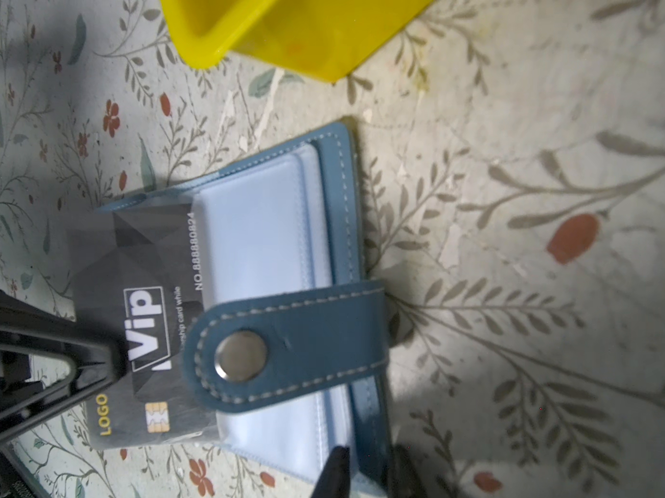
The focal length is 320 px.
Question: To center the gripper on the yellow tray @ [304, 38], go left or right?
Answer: Left, judging by the image.

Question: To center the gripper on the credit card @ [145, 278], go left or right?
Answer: Left, judging by the image.

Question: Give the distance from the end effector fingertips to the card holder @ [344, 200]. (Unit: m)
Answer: Estimated at 0.073 m.

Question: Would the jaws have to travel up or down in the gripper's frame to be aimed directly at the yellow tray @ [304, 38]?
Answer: You'd move up.

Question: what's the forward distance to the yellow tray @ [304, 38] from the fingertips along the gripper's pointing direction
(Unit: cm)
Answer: Close to 1.9 cm.

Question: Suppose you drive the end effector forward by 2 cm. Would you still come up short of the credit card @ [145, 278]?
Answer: yes

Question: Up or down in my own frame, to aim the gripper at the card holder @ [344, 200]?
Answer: Shift up.

